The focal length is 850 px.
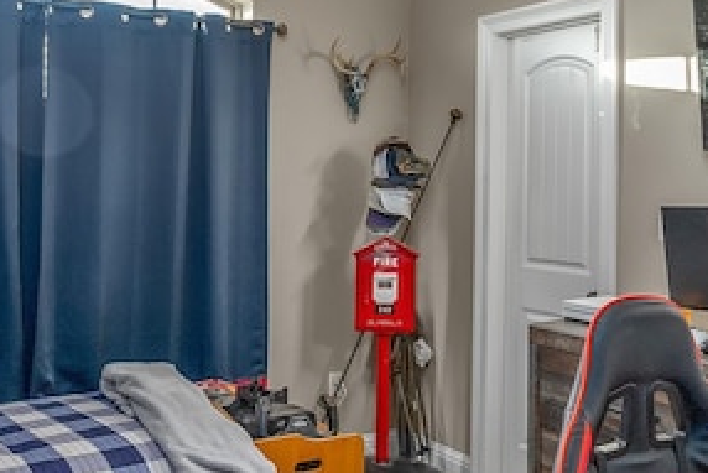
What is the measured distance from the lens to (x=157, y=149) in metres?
3.49

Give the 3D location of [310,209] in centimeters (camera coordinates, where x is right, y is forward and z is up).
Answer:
(-20, 398, 13)

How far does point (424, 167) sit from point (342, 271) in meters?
0.65

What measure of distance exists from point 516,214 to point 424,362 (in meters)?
0.86

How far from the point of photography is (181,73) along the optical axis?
11.5 feet

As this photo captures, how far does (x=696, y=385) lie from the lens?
1.46 meters

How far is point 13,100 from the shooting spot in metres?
3.16

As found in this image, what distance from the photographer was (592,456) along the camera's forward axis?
1.41m

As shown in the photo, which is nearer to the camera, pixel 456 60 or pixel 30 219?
pixel 30 219

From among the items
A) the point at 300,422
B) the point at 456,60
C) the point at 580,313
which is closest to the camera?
the point at 580,313

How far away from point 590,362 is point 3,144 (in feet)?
8.11

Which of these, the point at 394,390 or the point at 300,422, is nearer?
the point at 300,422

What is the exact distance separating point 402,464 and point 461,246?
107 centimetres

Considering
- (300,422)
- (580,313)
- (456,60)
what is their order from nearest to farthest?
(580,313) < (300,422) < (456,60)

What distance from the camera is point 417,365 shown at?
4.06 metres

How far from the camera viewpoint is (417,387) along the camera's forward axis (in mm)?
4074

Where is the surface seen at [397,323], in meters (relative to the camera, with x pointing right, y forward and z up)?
(0.20, 3.75, -0.38)

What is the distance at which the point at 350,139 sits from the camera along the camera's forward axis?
408 cm

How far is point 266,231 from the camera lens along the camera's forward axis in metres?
3.73

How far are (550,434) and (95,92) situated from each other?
7.02ft

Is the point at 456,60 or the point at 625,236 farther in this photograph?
the point at 456,60

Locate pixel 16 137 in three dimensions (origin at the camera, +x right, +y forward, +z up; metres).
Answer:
(-1.24, 3.17, 0.36)

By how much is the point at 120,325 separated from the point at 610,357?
246 centimetres
